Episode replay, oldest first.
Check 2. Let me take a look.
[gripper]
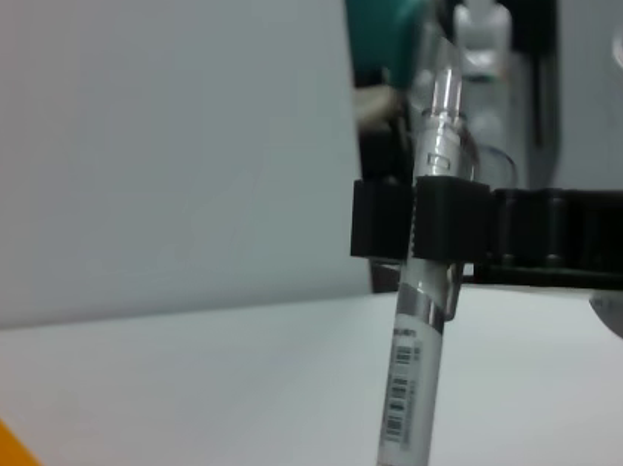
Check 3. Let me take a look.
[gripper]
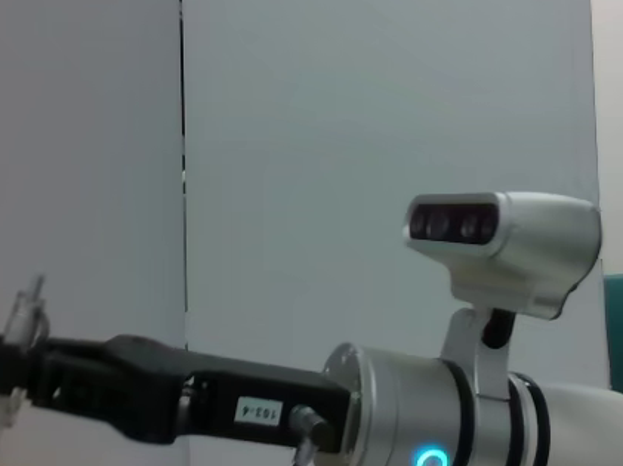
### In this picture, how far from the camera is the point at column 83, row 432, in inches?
28.7 inches

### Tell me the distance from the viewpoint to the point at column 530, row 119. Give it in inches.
32.4 inches

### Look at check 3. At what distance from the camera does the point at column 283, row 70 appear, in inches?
35.2 inches

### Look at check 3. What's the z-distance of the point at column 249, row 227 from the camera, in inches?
35.1 inches

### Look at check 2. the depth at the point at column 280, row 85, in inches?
27.4 inches

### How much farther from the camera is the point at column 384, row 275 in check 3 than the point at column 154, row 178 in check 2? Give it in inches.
5.2 inches

